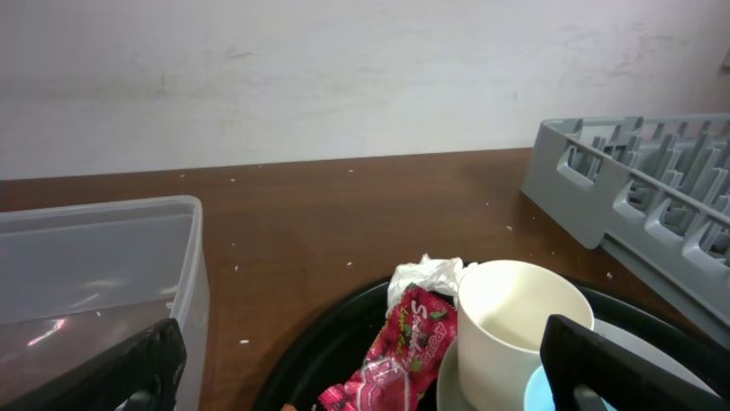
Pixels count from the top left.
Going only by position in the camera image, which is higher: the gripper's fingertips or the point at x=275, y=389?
the gripper's fingertips
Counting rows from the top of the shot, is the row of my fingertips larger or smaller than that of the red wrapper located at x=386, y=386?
smaller
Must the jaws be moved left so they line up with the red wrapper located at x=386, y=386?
no
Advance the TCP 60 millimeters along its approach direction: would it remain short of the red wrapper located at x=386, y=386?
yes
